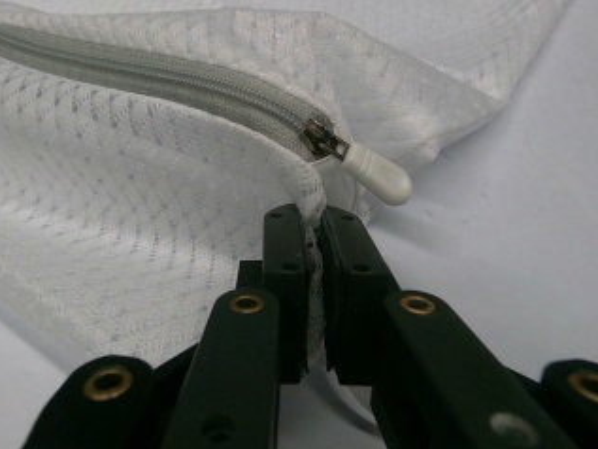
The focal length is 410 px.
Input: Which is the closer of the two, the spot at (442, 199) or the zipper slider located at (325, 140)?
Output: zipper slider located at (325, 140)
Input: I'd like the distance from the camera to the spot at (514, 300). [centimeters]
Output: 13.9
Input: quick q: the spot at (408, 327) farther from cam than the spot at (468, 216)?
Output: No
Input: Which one's nearer, the spot at (563, 57) or the spot at (534, 312)?
Output: spot at (534, 312)
Input: How distant is the spot at (408, 327) from the zipper slider located at (325, 140)? [centimeters]
Output: 6.7
Input: Estimate the distance from the camera to the spot at (566, 312). [centimeters]
Output: 13.8
